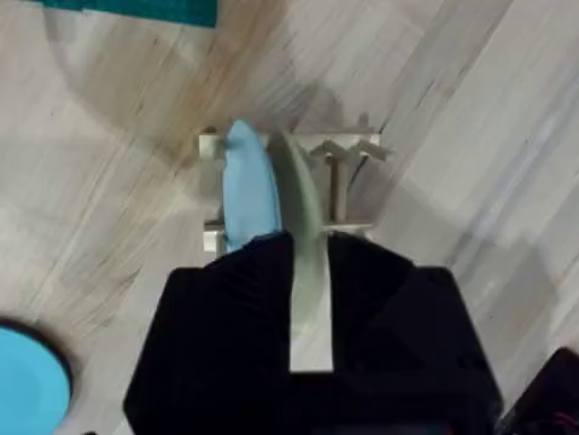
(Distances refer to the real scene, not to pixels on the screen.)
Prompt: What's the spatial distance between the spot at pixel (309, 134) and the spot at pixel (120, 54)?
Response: Approximately 13.3 centimetres.

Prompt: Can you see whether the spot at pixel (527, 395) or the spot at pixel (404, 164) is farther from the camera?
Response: My answer is the spot at pixel (527, 395).

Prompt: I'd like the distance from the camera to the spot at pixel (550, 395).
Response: Roughly 42.3 centimetres from the viewpoint.

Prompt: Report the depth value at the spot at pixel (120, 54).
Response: Maybe 28.4 centimetres.

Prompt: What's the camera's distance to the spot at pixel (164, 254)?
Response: Roughly 32.8 centimetres.

